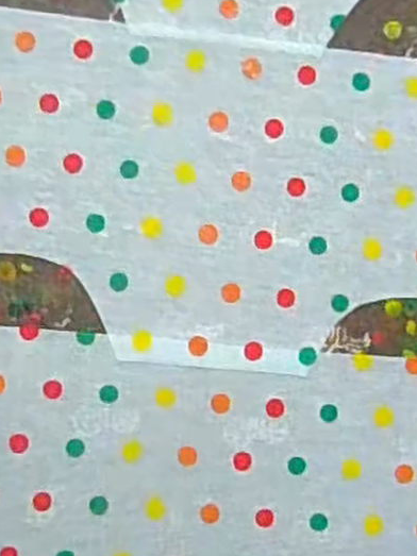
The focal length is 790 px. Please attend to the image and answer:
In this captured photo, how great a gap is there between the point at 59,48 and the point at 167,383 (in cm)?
17.5

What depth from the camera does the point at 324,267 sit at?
40.7 centimetres

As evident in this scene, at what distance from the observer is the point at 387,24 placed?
41.5cm

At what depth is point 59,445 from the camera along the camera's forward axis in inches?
15.50

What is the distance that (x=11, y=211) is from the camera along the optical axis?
39.6 cm

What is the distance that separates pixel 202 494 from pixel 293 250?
0.133 meters

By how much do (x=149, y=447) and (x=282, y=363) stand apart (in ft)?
0.262

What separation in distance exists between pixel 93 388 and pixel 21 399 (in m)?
0.036

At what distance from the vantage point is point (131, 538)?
1.291ft

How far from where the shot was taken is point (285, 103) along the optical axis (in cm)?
40.8

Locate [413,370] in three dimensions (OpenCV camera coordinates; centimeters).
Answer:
(10.6, 4.8, 40.9)

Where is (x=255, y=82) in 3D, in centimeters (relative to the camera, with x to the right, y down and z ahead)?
(2.4, -9.8, 40.8)

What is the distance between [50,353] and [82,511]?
0.082 metres

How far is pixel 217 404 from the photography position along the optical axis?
0.399 meters

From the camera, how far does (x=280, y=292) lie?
0.404m

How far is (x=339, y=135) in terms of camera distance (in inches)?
16.17

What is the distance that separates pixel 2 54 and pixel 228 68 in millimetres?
111

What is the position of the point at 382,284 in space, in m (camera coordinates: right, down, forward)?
(0.089, 0.004, 0.408)
